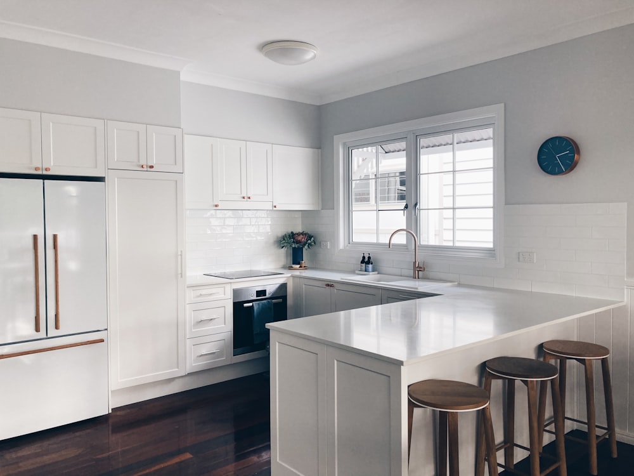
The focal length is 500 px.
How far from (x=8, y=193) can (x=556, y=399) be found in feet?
11.9

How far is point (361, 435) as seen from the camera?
87.7 inches

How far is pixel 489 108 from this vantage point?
395 centimetres

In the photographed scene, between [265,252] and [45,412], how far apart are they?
8.44 ft

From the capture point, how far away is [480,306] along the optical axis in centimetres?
312

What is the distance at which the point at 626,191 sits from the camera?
3242mm

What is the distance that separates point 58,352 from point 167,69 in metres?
2.35

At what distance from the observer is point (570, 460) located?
3086 mm

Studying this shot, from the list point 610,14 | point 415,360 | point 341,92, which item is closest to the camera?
point 415,360

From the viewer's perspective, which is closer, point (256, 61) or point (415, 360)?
point (415, 360)

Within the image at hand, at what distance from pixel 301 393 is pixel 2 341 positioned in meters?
2.20

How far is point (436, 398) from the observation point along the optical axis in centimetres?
219

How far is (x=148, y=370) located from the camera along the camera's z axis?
13.4 feet

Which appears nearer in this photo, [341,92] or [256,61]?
[256,61]

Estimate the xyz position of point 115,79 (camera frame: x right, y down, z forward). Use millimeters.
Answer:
(-1559, -1225, 3904)

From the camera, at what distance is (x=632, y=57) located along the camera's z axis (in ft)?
10.5

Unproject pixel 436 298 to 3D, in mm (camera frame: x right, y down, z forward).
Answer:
(810, 411, 3418)

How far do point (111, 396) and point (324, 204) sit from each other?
2.80 m

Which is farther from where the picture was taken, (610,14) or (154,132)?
(154,132)

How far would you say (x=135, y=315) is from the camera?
4.00 meters

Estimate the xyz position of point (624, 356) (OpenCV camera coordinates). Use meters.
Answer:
(2.01, 0.77, 3.29)

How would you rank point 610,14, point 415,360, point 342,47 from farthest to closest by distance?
point 342,47 > point 610,14 > point 415,360

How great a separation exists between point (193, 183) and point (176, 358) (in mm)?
1530
